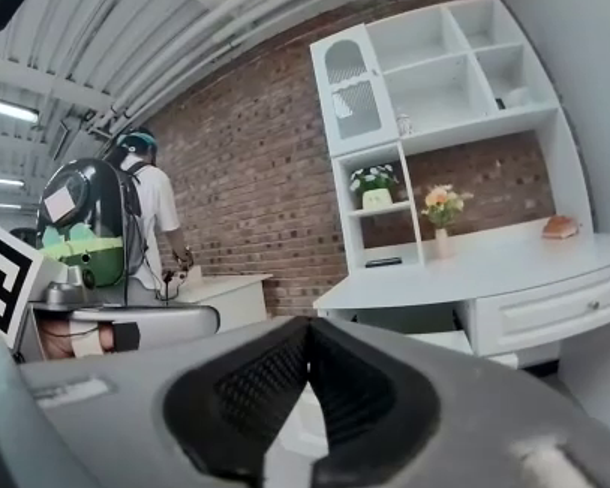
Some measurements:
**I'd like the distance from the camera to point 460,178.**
3 feet

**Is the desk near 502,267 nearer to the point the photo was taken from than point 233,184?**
yes

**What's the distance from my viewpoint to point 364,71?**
3 feet

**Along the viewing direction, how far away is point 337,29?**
4 feet

